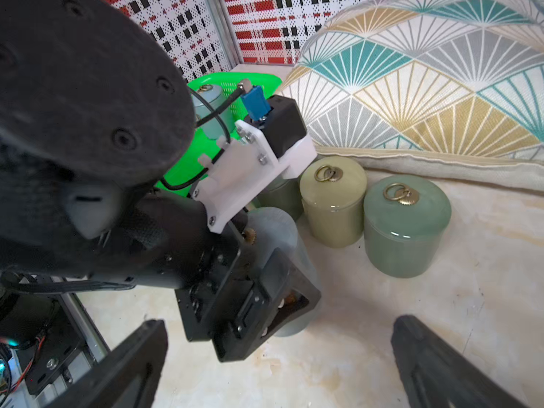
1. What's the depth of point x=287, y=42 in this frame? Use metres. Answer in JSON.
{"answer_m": 0.727}
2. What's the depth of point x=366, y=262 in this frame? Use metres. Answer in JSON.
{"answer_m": 0.313}
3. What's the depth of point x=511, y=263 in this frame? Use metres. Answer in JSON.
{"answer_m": 0.269}
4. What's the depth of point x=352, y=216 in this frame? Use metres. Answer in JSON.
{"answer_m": 0.285}
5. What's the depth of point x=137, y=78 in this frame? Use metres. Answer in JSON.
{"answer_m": 0.072}
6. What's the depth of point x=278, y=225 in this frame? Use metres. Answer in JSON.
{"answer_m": 0.202}
